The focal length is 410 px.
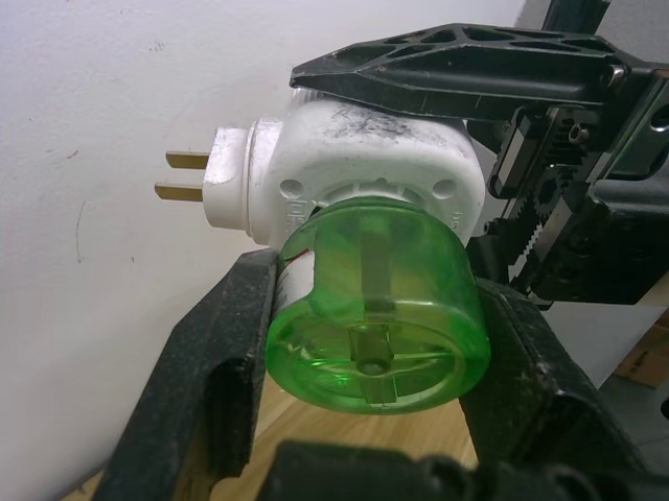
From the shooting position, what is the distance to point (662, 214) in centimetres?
9.1

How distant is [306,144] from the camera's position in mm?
90

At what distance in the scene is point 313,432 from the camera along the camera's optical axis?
33.8cm

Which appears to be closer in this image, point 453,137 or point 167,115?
point 453,137

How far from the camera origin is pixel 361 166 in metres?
0.090

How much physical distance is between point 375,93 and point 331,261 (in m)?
0.041

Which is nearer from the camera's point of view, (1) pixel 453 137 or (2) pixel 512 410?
(2) pixel 512 410

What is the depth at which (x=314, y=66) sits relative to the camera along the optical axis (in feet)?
0.312

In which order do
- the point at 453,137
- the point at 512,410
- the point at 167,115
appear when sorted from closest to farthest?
1. the point at 512,410
2. the point at 453,137
3. the point at 167,115

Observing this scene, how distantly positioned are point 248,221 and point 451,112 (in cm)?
5.5

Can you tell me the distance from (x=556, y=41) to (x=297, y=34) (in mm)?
237

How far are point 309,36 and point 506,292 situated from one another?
285mm

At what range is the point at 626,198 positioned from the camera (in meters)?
0.091

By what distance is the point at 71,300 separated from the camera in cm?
21.9

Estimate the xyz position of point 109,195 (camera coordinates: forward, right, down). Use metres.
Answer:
(0.215, -0.117, -0.029)

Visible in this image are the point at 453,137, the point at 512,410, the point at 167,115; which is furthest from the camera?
the point at 167,115

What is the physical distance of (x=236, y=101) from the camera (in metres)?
0.265

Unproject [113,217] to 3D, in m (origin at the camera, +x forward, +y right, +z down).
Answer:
(0.222, -0.119, -0.018)

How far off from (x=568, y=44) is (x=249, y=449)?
0.354ft

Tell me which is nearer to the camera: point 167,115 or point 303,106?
point 303,106

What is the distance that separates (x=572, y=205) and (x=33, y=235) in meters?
0.219

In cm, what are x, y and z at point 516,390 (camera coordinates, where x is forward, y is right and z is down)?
(6.7, 3.0, 2.3)

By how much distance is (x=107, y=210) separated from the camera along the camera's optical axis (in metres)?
0.217
